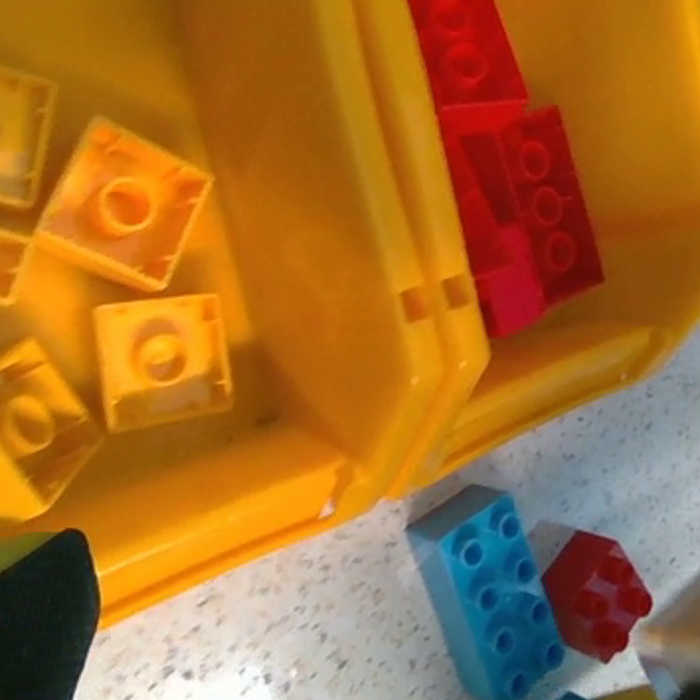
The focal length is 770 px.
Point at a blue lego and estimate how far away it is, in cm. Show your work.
Location: (469, 542)
Opposite edges: (452, 496), (523, 694)
Size in pixels = sqrt((523 - 452)**2 + (694 - 496)**2) = 210 px
Physical size ~ 6.7 cm
Distance from the camera = focal length * physical size / size in pixels = 770 * 6.7 / 210 = 24.6 cm
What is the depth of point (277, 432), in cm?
21.1
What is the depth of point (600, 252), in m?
0.270
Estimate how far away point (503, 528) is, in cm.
24.8
